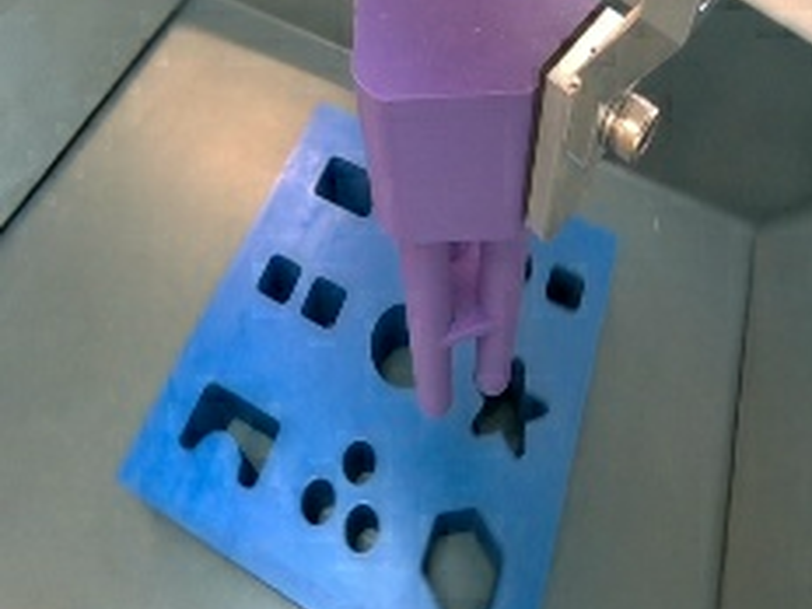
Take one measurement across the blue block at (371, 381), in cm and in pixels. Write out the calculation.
Real size ≈ 22.3 cm
Endpoints: (214, 299), (564, 484)
Size in the image = √((564 - 214)² + (484 - 299)²) = 396 px
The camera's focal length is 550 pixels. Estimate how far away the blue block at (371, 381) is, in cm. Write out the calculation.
Depth = focal length · real size / size in the image = 550 · 22.3 / 396 = 31.0 cm
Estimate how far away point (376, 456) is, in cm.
30.1
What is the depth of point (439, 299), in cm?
17.1
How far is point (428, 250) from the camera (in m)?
0.156
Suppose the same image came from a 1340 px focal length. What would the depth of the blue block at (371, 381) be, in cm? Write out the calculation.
Depth = focal length · real size / size in the image = 1340 · 22.3 / 396 = 75.5 cm
